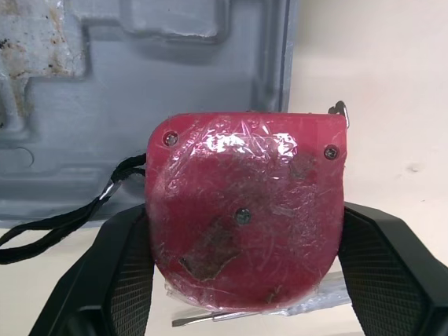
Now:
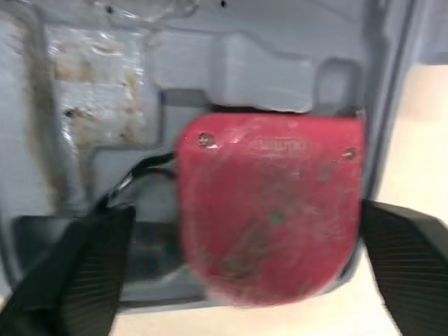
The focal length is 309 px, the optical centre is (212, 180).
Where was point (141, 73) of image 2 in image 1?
[61, 6]
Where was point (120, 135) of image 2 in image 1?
[49, 66]
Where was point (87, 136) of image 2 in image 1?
[19, 66]
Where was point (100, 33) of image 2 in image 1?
out of view
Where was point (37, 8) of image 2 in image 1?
out of view
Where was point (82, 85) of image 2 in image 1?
[9, 17]
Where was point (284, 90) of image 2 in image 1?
[191, 18]
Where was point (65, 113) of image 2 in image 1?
out of view
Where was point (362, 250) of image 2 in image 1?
hidden
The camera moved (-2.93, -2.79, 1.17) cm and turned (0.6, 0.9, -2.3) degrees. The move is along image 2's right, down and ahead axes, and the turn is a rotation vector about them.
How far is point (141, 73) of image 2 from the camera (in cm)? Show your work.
Same point in image 1: (61, 6)
Lens distortion: small
Without the rotation = (61, 6) rotated by (-0.6, -0.9, 2.3) degrees = (63, 3)
Shift in x = 63 - 141 = -78 px
Pixels from centre = 63 - 212 = -149 px
Depth = (focal length · move right - pixels from centre · move ahead) / shift = (309 · (-2.93) - (-149) · 1.17) / (-78) = (-905.37 - (-174.33)) / (-78) = -731.04 / (-78) = 9.4 cm
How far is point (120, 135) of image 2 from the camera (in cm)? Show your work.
Same point in image 1: (49, 66)
Lens distortion: small
Without the rotation = (49, 66) rotated by (-0.6, -0.9, 2.3) degrees = (48, 62)
Shift in y = 62 - 135 = -73 px
Pixels from centre = 62 - 180 = -118 px
Depth = (focal length · move down - pixels from centre · move ahead) / shift = (309 · (-2.79) - (-118) · 1.17) / (-73) = (-862.11 - (-138.06)) / (-73) = -724.05 / (-73) = 9.9 cm
